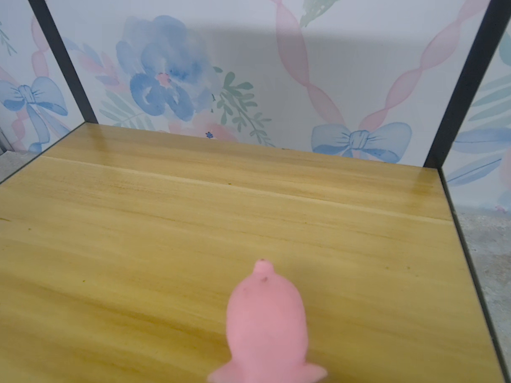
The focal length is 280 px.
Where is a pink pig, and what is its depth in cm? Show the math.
Position in the image: (268, 371)
Edge pixels: (226, 332), (315, 382)
Size in the image = sqrt((315 - 226)^2 + (382 - 332)^2) = 102 px
Real size: about 3.0 cm
Depth = focal length * real size / size in the image = 280 * 3.0 / 102 = 8.2 cm
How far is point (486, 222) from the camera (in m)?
0.413
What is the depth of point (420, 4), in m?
0.315
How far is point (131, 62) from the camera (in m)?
0.422
